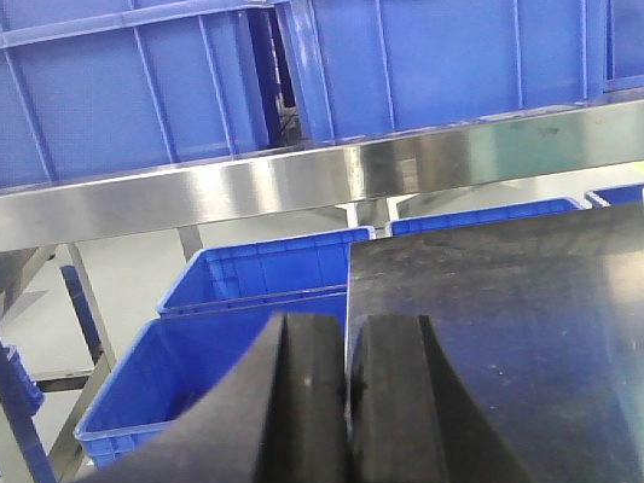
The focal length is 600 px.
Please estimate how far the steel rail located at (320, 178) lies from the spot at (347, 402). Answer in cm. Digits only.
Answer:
50.2
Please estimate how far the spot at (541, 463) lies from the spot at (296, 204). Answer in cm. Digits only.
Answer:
35.9
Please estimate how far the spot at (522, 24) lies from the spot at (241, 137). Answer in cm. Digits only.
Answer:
31.2
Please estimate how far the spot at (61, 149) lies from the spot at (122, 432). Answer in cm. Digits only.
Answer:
40.0
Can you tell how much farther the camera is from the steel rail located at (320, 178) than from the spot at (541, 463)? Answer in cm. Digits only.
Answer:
28.5
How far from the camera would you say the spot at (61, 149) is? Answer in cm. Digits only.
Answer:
63.4
